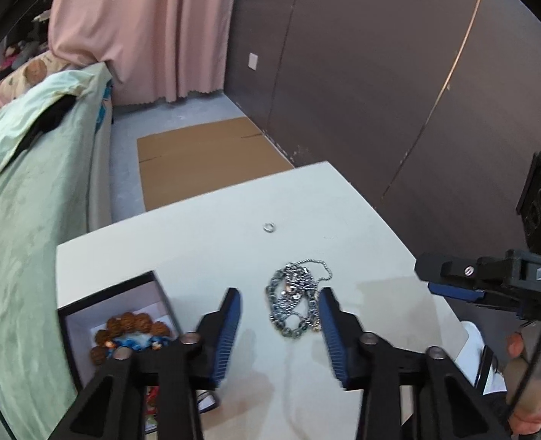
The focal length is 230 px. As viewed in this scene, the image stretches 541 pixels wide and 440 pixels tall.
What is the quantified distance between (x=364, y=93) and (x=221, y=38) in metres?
1.125

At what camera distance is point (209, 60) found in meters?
1.232

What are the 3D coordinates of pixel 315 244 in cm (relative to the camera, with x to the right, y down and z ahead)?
(5.5, 3.0, 27.8)

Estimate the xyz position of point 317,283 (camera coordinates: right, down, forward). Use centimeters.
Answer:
(5.1, 6.9, 24.5)

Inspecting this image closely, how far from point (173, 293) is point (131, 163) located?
1010 millimetres

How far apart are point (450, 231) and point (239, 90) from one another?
1387mm

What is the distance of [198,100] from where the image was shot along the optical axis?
57.93 inches

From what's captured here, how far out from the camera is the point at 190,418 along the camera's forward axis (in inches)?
1.58

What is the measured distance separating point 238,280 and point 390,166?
609 mm

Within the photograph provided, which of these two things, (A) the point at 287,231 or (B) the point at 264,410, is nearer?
(B) the point at 264,410

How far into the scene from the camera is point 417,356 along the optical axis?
6.1cm

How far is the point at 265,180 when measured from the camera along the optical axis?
33.6 centimetres

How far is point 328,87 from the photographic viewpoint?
0.743 meters

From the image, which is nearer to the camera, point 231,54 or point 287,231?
point 287,231

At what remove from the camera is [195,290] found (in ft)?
0.725

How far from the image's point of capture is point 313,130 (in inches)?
35.37

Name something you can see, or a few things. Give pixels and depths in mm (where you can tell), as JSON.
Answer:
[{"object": "pink curtain", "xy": [142, 32]}, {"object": "brown bead bracelet", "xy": [131, 329]}, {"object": "pale green cover", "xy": [28, 204]}, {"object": "white table", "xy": [208, 242], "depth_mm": 258}, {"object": "small silver ring", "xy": [268, 228]}, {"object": "dark wall", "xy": [390, 82], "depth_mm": 529}]

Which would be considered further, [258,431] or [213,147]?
[213,147]
